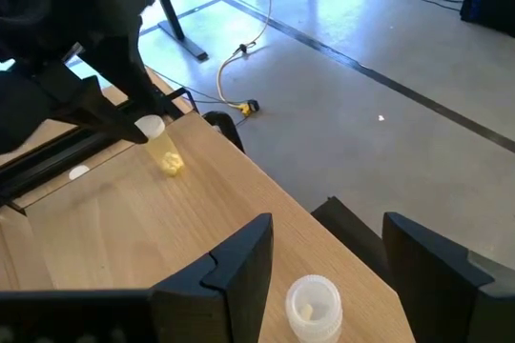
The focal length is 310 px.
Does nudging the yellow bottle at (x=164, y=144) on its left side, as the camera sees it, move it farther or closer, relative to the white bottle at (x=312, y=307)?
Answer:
Closer
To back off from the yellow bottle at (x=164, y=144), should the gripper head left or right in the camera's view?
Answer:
Right
